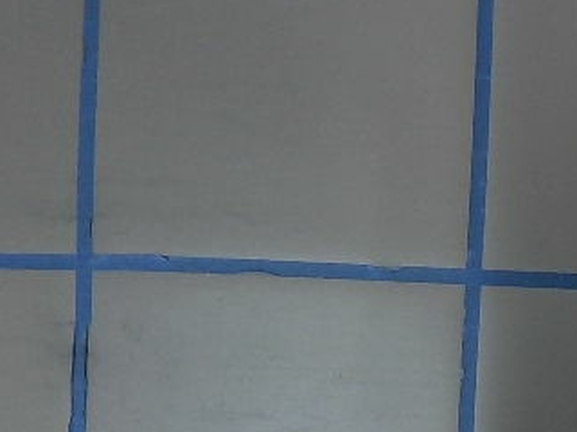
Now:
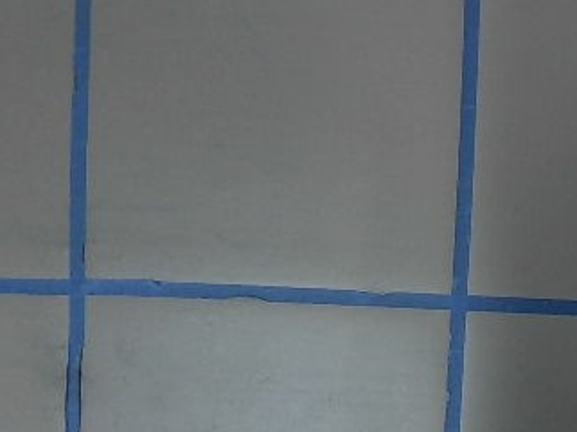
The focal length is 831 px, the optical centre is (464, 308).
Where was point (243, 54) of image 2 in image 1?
[254, 25]
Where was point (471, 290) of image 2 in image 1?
[486, 264]
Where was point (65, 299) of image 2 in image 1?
[72, 275]
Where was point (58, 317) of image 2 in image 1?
[64, 293]
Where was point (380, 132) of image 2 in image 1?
[392, 103]
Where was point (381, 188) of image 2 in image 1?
[394, 159]
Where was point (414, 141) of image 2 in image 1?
[427, 112]
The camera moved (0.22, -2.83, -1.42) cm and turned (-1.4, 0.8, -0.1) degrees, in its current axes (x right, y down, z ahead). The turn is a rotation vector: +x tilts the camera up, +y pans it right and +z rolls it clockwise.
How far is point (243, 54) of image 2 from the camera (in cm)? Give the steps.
Match in image 1: (254, 25)
Lens distortion: small
With the camera's turn undone = (254, 25) rotated by (1.4, -0.8, 0.1) degrees = (240, 1)
Parallax in y = 1 - 54 = -53 px
Pixels from centre = 1 - 308 = -307 px
Depth = (focal length × move down - pixels from centre × move ahead) / parallax = (831 × (-2.83) - (-307) × (-1.42)) / (-53) = (-2351.73 - 435.94) / (-53) = -2787.67 / (-53) = 52.6 cm
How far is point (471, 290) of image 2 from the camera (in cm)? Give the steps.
Match in image 1: (486, 264)
Lens distortion: small
With the camera's turn undone = (486, 264) rotated by (1.4, -0.8, 0.1) degrees = (475, 244)
Parallax in y = 244 - 290 = -46 px
Pixels from centre = 244 - 308 = -64 px
Depth = (focal length × move down - pixels from centre × move ahead) / parallax = (831 × (-2.83) - (-64) × (-1.42)) / (-46) = (-2351.73 - 90.88) / (-46) = -2442.61 / (-46) = 53.1 cm
